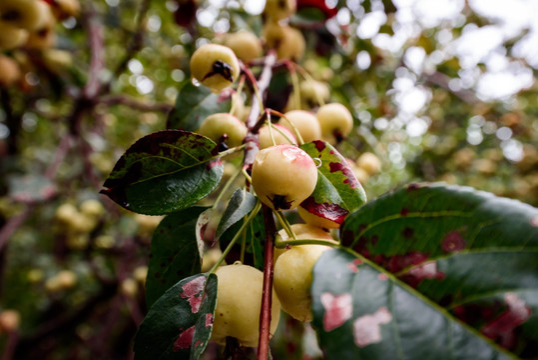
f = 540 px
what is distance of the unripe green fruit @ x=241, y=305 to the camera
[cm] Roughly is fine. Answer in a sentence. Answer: Relative to the camera, the unripe green fruit @ x=241, y=305 sits at a depth of 16 centimeters.
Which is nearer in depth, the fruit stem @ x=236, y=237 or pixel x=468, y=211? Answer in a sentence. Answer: Weighing the fruit stem @ x=236, y=237 against pixel x=468, y=211 for camera distance, the nearer is pixel x=468, y=211.
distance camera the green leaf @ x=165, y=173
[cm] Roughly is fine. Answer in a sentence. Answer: The range from the camera to the green leaf @ x=165, y=173 is 18 centimeters.
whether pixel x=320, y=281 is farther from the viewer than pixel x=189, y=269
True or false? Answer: False
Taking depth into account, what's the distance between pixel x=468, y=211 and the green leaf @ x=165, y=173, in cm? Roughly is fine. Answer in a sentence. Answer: In the real scene, pixel x=468, y=211 and the green leaf @ x=165, y=173 are separated by 10 centimeters, point to point.
